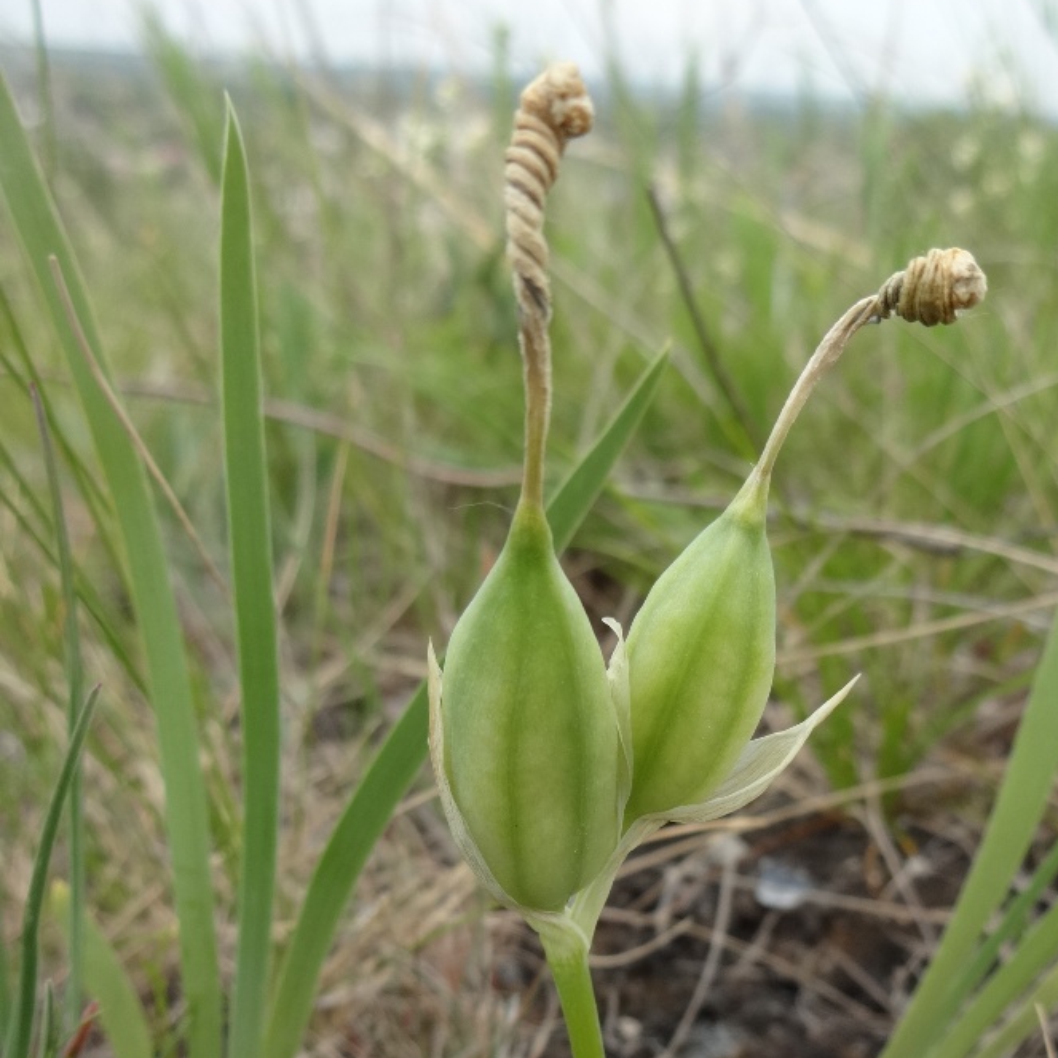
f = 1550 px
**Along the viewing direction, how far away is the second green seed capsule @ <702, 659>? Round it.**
Looks like 17 cm.

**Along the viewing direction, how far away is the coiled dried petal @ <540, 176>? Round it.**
Looks like 15 cm.

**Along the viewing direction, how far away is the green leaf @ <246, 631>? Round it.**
Looks like 23 cm.

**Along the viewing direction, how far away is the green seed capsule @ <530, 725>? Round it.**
Looks like 16 cm.

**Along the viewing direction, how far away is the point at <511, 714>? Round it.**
Looks like 16 cm.

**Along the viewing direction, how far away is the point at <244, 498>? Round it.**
Looks like 23 cm.

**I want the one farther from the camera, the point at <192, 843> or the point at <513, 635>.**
That's the point at <192, 843>.

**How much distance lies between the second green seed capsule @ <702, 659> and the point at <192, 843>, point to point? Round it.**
roughly 11 cm

